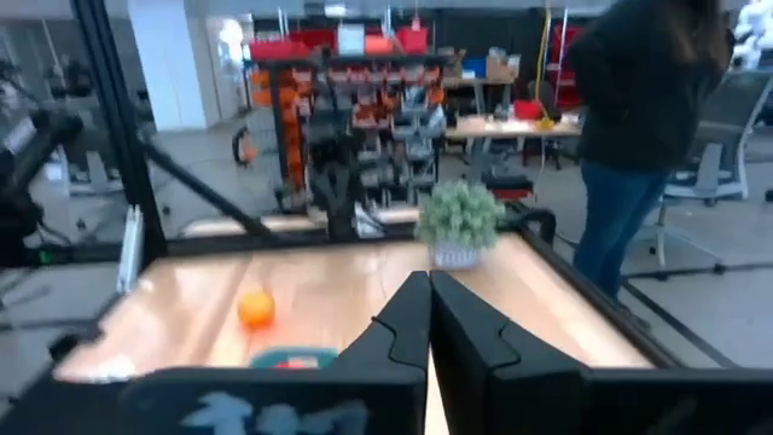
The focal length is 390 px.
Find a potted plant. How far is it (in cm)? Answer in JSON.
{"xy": [463, 212], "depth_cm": 62.4}
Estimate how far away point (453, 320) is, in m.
0.08
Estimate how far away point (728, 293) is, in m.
1.93
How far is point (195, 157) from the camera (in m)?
3.89
